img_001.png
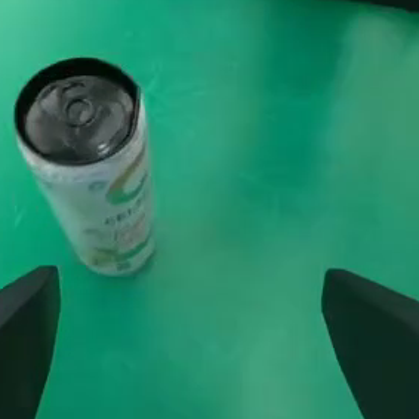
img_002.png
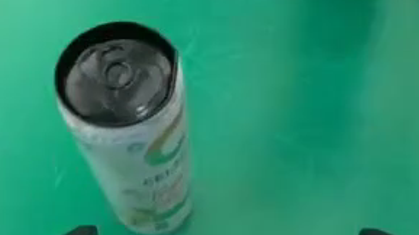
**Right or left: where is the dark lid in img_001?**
left

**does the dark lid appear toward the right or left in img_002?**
left

